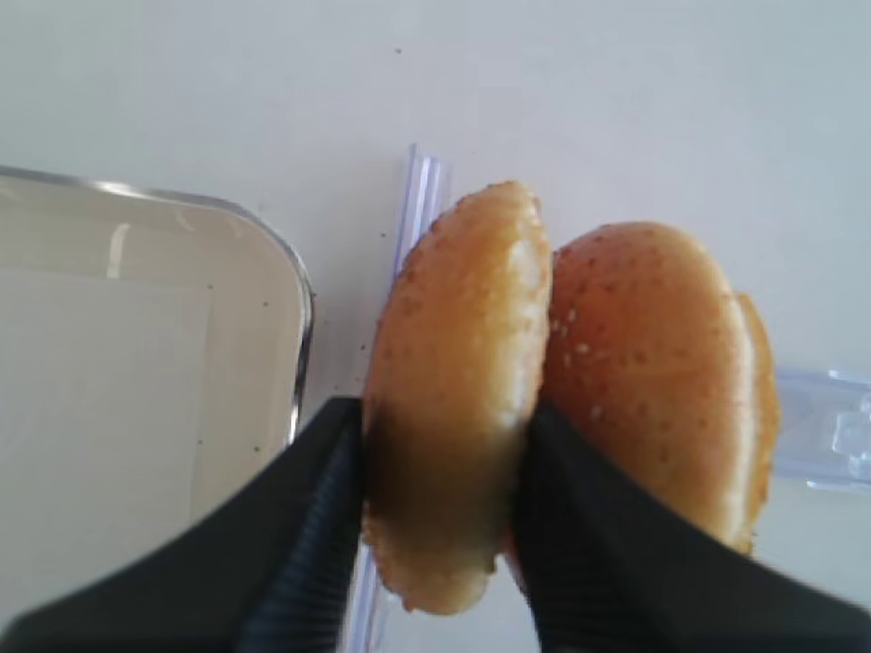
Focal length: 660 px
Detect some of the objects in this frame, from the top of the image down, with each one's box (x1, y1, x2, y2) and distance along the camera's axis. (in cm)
- clear plastic strip: [339, 146, 449, 653], 19.5 cm
- beige tray: [0, 167, 313, 627], 19.2 cm
- clear plastic strip: [774, 369, 871, 494], 21.1 cm

